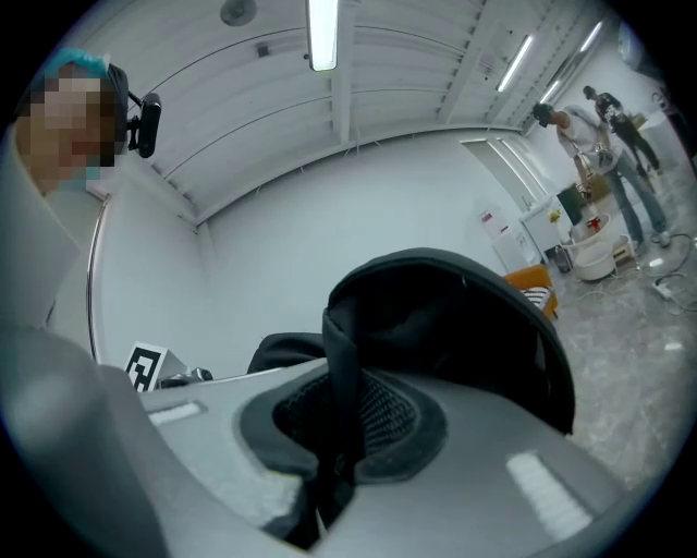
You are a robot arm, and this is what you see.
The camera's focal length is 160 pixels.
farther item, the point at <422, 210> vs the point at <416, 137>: The point at <416, 137>
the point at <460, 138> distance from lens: 2.29 meters
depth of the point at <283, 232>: 1.67 meters
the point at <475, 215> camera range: 1.76 meters
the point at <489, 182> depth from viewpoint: 1.99 meters
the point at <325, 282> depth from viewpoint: 1.54 meters
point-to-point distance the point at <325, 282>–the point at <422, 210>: 1.39 meters
